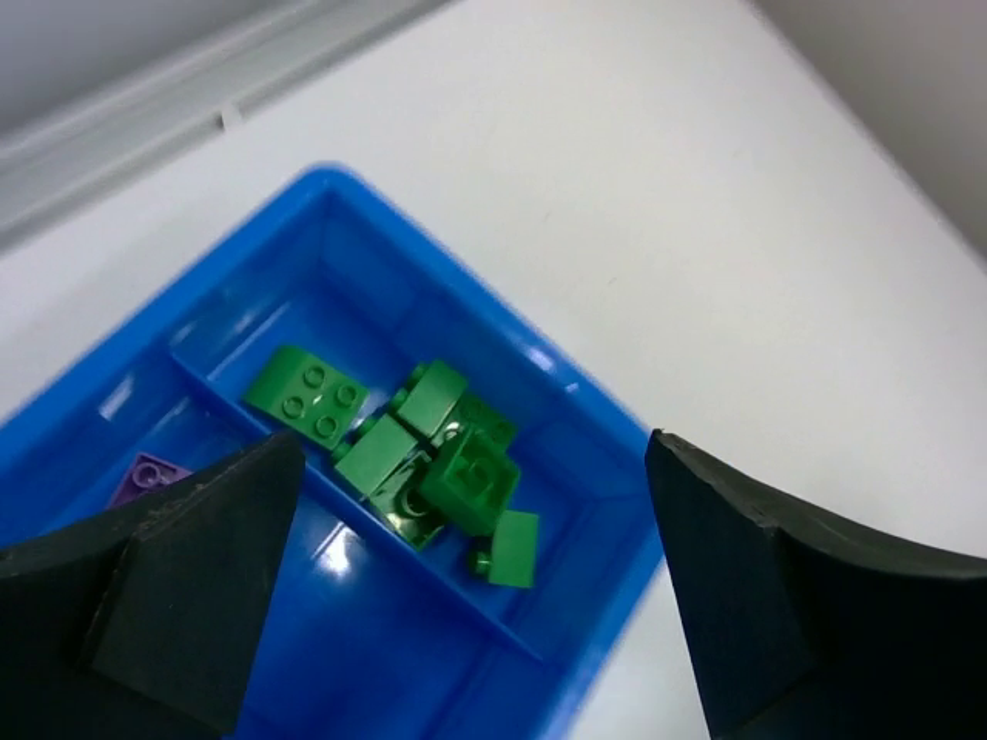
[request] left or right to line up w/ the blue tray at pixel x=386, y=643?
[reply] The answer is left.
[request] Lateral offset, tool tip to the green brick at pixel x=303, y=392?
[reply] Something like 3.0 inches to the left.
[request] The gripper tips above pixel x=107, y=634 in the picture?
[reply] Yes.
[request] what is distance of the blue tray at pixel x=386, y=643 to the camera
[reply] 10.4 inches or so.
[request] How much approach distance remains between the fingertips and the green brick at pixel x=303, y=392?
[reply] Around 3.1 inches to go.
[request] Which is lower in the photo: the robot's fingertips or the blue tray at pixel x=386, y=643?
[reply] In the photo, the blue tray at pixel x=386, y=643 appears lower than the robot's fingertips.
